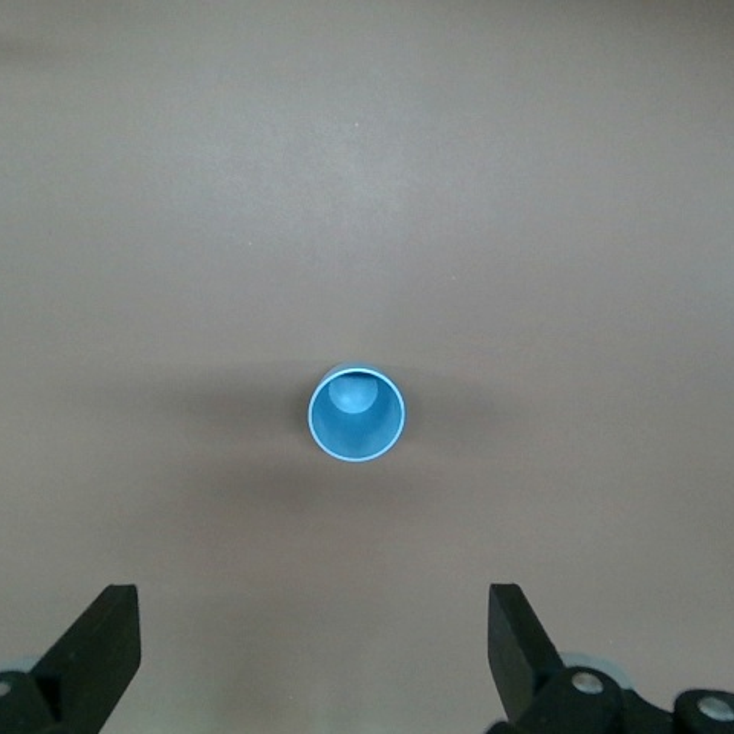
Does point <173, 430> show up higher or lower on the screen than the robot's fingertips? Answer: Higher
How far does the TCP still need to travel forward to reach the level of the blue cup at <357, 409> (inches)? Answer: 16.4 inches
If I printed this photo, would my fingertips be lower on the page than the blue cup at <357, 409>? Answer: Yes
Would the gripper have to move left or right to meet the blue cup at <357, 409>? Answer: Right
